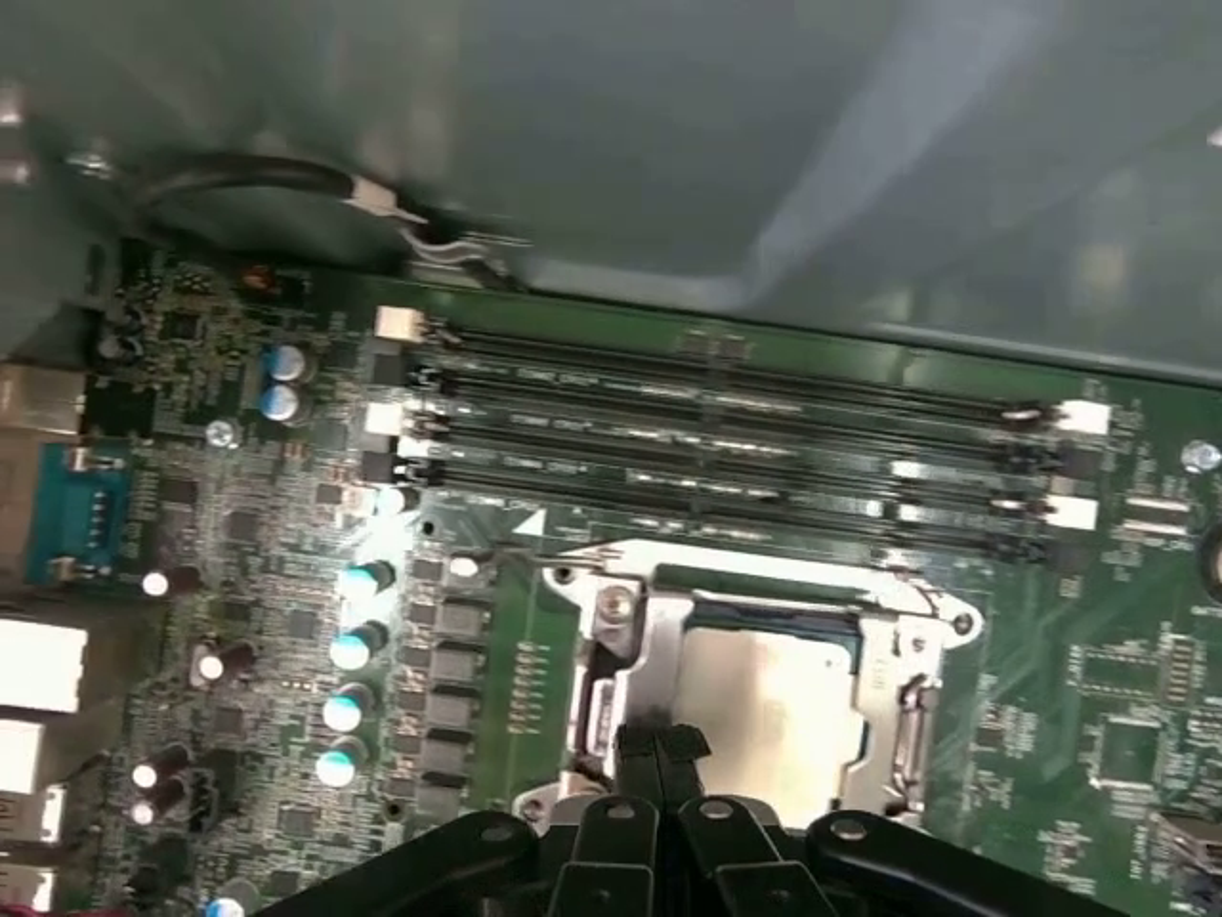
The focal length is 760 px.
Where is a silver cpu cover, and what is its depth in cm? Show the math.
Position in the image: (808, 696)
Edge pixels: (572, 680), (931, 722)
Size in the image = sqrt((931 - 572)^2 + (722 - 680)^2) = 361 px
Physical size ≈ 8.2 cm
Depth = focal length * physical size / size in the image = 760 * 8.2 / 361 = 17.3 cm
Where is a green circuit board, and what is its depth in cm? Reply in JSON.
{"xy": [1079, 715], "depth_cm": 17.9}
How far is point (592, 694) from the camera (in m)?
0.173
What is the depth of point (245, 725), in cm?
17.4
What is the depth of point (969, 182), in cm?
9.1
